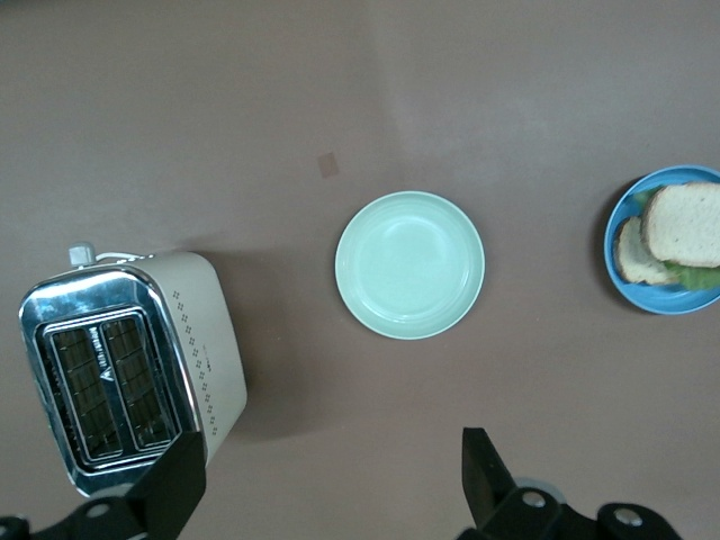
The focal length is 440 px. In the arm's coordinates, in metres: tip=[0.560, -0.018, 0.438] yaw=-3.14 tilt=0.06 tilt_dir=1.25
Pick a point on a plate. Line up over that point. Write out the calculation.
Plate: pixel (411, 255)
Where the gripper would land: (362, 274)
Error right in the image ~ 0.066 m
Error up in the image ~ 0.025 m
Image right, in the arm's axes = (cos(yaw), sin(yaw)) = (cos(-3.14), sin(-3.14)) = (-1.000, -0.002)
Image up, in the arm's axes = (-sin(yaw), cos(yaw)) = (0.002, -1.000)
Move = error right * image right + error up * image up = 0.066 * (-1.000, -0.002) + 0.025 * (0.002, -1.000) = (-0.066, -0.025) m
Goal = tip + move = (0.560, -0.018) + (-0.066, -0.025) = (0.494, -0.043) m
Distance to move = sqrt((-0.066)**2 + (-0.025)**2) = 0.071 m
Lined up before moving (within 0.02 m)? 0.071 >= 0.02, so no
